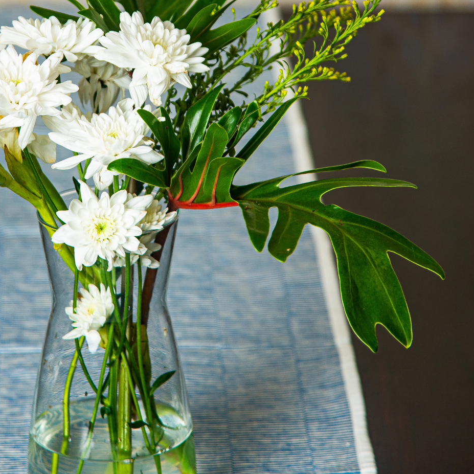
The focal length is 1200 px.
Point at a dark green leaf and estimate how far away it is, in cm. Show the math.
Pixel: (347, 245)
Edges: (265, 180), (411, 325)
Span in the image = √((411 − 265)² + (325 − 180)²) = 206 px
True span ≈ 12.3 cm
Distance = focal length × true span / span in the image = 1200 × 12.3 / 206 = 71.7 cm
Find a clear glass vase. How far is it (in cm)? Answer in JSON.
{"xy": [113, 409], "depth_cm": 77.8}
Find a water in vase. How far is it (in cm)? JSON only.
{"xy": [104, 473], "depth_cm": 79.2}
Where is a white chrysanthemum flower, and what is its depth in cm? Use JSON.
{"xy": [15, 90], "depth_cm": 66.2}
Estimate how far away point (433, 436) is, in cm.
93.2
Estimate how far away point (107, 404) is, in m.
0.779
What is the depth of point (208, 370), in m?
1.015
